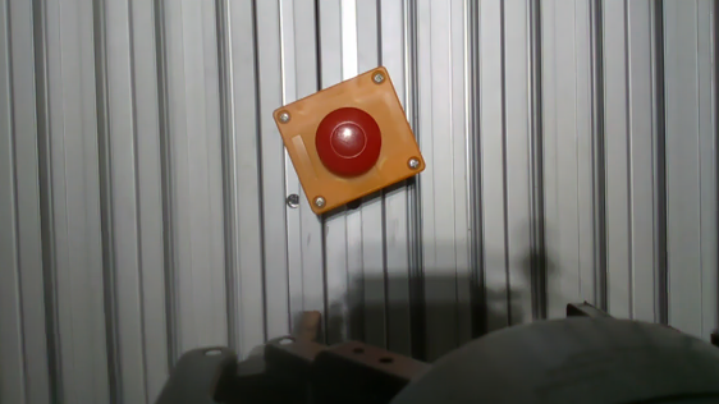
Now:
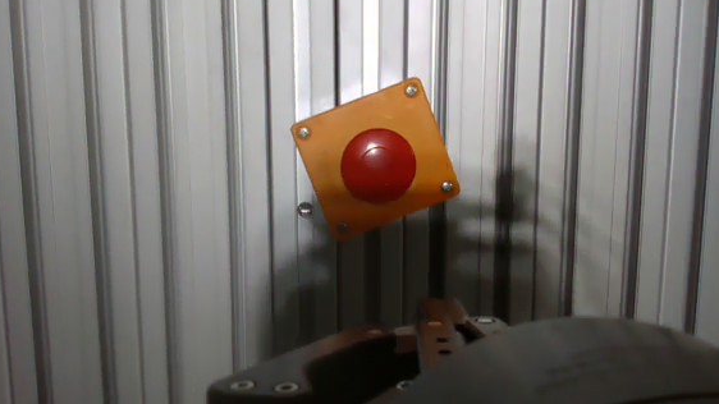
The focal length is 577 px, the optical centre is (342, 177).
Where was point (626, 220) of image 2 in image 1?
[592, 204]
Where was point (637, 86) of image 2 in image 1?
[593, 79]
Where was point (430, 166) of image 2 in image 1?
[396, 144]
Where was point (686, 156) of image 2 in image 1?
[644, 143]
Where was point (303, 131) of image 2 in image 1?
[284, 115]
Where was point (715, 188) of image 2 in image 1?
[676, 172]
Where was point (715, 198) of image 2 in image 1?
[677, 182]
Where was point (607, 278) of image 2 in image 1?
[578, 259]
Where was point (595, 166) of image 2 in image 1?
[559, 154]
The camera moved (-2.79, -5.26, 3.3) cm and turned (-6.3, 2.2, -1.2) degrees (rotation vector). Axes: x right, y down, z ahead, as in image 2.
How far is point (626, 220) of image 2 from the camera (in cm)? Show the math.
Match in image 1: (592, 204)
Lens distortion: small
With the camera's turn undone = (592, 204) rotated by (6.3, -2.2, 1.2) degrees = (566, 145)
Disparity in y = 145 - 220 = -75 px
Pixels from centre = 145 - 177 = -32 px
Depth = (focal length · move down - pixels from centre · move ahead) / disparity = (577 · (-5.26) - (-32) · 3.3) / (-75) = (-3035.02 - (-105.6)) / (-75) = -2929.42 / (-75) = 39.1 cm
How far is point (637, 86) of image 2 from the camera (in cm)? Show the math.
Match in image 1: (593, 79)
Lens distortion: small
With the camera's turn undone = (593, 79) rotated by (6.3, -2.2, 1.2) degrees = (575, 20)
Disparity in y = 20 - 86 = -66 px
Pixels from centre = 20 - 177 = -157 px
Depth = (focal length · move down - pixels from centre · move ahead) / disparity = (577 · (-5.26) - (-157) · 3.3) / (-66) = (-3035.02 - (-518.1)) / (-66) = -2516.92 / (-66) = 38.1 cm
